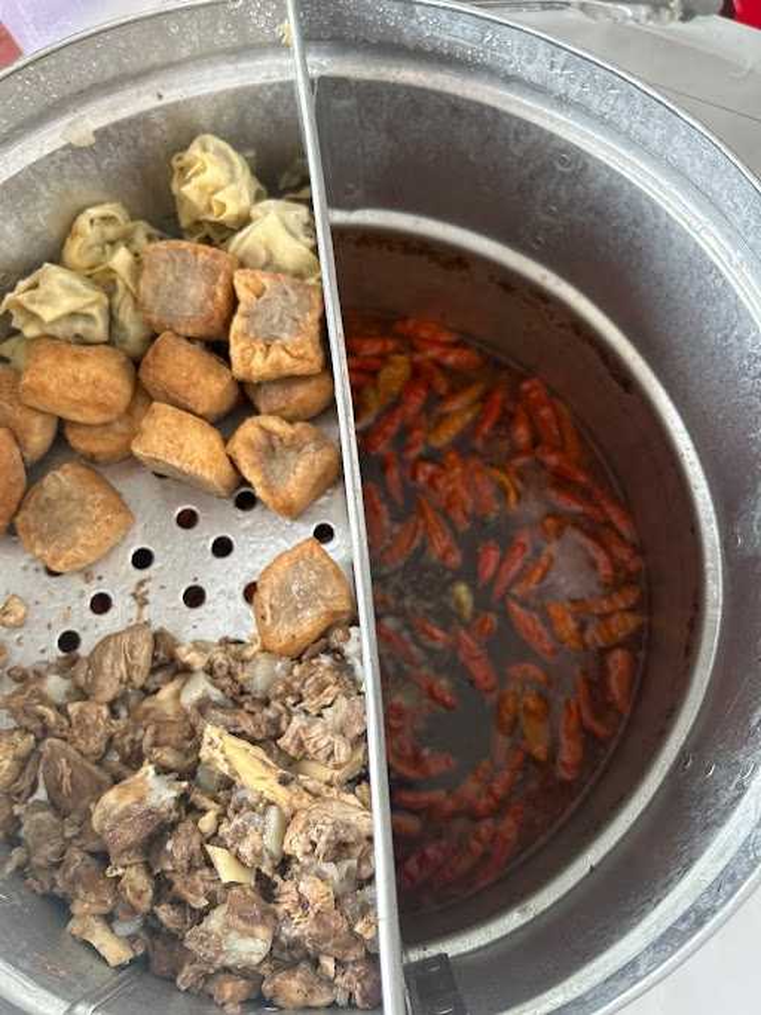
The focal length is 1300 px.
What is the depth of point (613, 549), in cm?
59.9
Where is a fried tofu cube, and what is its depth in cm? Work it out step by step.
Position in the image: (300, 599)
Opposite edges: (269, 651), (326, 553)
Size in the image = sqrt((326 - 269)^2 + (651 - 553)^2) = 113 px
Actual size ≈ 4.3 cm
Distance from the camera = focal length * actual size / size in the image = 1300 * 4.3 / 113 = 49.5 cm
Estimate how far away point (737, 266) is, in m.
0.49
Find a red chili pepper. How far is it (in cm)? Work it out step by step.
Position in the image: (570, 743)
Opposite edges: (568, 780), (572, 699)
Size in the image = sqrt((572 - 568)^2 + (780 - 699)^2) = 81 px
Actual size ≈ 3.6 cm
Distance from the camera = focal length * actual size / size in the image = 1300 * 3.6 / 81 = 57.8 cm
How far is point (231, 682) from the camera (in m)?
0.49
